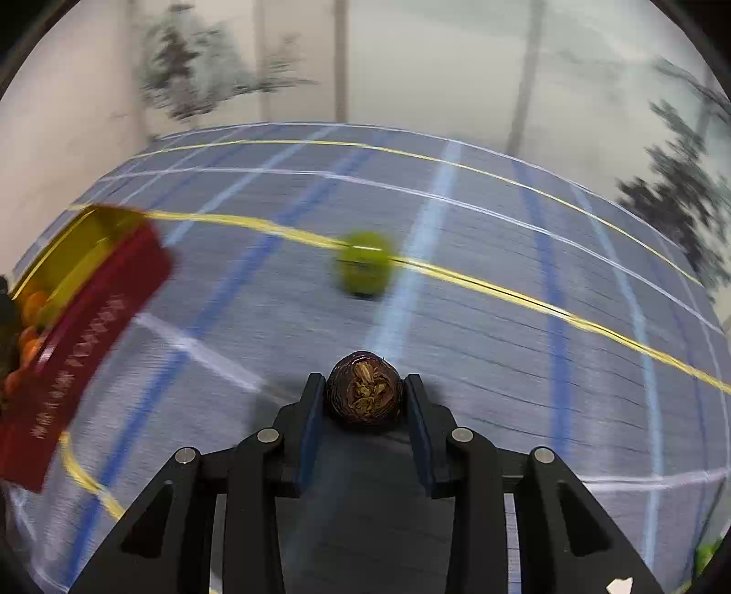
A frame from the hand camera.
Depth to pixel column 494, row 378, please. No need to be exact. Write numbers in words. Answer: five inches
Depth to pixel column 467, row 187, please. No need to be exact. Write numbers in words. Answer: ten inches
Depth to pixel column 202, row 266, please. No need to be exact. Write numbers in words. Answer: seven inches
